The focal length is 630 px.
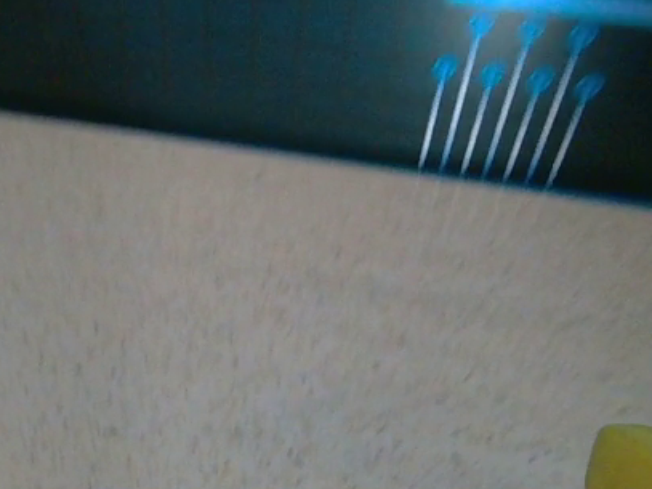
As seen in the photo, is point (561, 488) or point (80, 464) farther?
point (561, 488)

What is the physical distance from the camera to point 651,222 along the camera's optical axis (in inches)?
20.55

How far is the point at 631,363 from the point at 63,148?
456 millimetres

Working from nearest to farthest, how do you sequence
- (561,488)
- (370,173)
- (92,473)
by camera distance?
(92,473) < (561,488) < (370,173)

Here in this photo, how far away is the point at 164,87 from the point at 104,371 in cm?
27.8

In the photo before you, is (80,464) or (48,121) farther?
(48,121)

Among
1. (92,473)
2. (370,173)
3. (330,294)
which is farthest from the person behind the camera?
(370,173)

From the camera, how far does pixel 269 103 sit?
1.759 ft

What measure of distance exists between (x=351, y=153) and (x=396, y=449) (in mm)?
288

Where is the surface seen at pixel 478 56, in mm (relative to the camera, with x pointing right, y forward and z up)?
(117, 493, 145)

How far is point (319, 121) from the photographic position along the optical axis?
0.543 metres

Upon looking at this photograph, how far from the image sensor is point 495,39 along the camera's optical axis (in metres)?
0.482

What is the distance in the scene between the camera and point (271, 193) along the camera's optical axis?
0.499m

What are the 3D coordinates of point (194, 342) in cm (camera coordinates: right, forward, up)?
(-8.1, 38.0, -6.0)

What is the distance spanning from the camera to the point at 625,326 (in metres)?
0.431

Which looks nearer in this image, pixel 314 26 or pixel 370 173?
pixel 314 26

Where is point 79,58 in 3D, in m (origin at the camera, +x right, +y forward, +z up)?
(-0.217, 0.527, 0.163)

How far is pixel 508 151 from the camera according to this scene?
0.542 meters

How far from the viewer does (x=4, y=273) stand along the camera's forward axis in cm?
40.4

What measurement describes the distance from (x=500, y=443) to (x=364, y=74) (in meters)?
0.299

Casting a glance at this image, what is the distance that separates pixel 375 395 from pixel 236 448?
8.6 cm

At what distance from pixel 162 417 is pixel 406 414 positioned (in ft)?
0.444

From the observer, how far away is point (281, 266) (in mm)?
438
